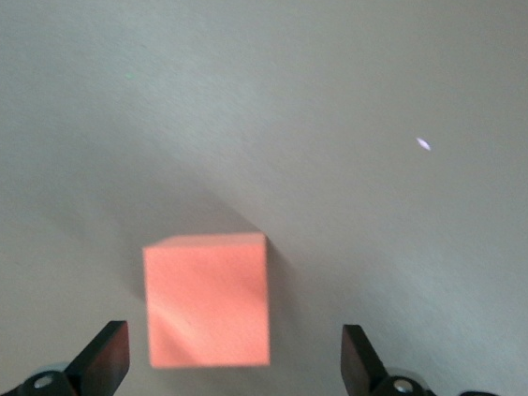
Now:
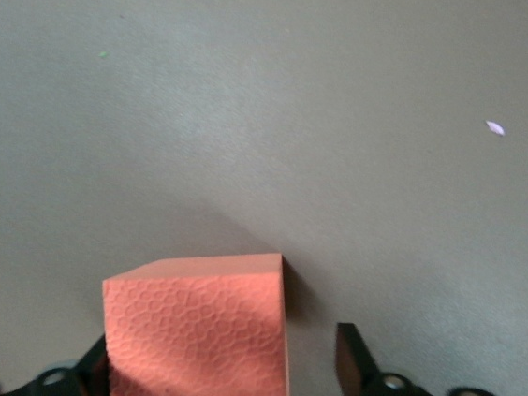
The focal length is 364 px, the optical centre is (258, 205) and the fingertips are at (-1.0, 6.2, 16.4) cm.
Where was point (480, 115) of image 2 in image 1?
[413, 134]
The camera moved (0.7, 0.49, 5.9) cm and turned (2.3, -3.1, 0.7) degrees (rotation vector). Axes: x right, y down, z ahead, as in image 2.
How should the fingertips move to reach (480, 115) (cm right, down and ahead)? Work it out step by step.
Match in image 1: (413, 134)
Lens distortion: small
Corrected for the turn = (413, 134) rotated by (-2.3, 3.1, -0.7) degrees = (435, 145)
Parallax in x = 435 − 480 = -45 px
Pixels from centre = 435 − 258 = 177 px
Depth = (focal length × move right − pixels from centre × move ahead) ÷ parallax = (364 × 0.7 − 177 × 5.9) ÷ (-45) = (254.8 − 1044.3) ÷ (-45) = -789.5 ÷ (-45) = 17.5 cm
Right of the camera = (x − centre x) × depth ÷ focal length = (480 − 258) × 17.5 ÷ 364 = 10.7 cm
Down from the camera = (y − centre y) × depth ÷ focal length = (115 − 205) × 17.5 ÷ 364 = -4.3 cm
Offset = (right, down, depth) − fingertips = (10.7, -4.3, 17.5) − (-1.0, 6.2, 16.4) = (11.7, -10.5, 1.1) cm
Would closing now pinch that exact spot? no
